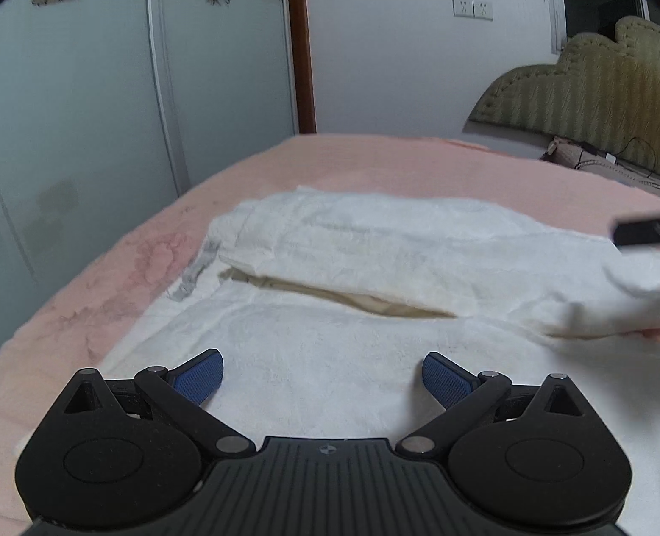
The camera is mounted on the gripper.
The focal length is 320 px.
Compare the depth of the spot at pixel [274, 129] and the spot at pixel [319, 103]; which is closer to the camera? Tell me briefly.
Answer:
The spot at pixel [274, 129].
Estimate depth: the spot at pixel [251, 486]. Tell me briefly.
Answer:
47 mm from the camera.
Where along the depth axis is the spot at pixel [372, 401], counting from the camera? Tell me briefly.
Answer:
Approximately 151 mm.
Not the pixel distance, the real one: how far is the spot at pixel [151, 82] from the spot at pixel [251, 486]? Tell me briefly.
Answer:
Close to 927 mm.
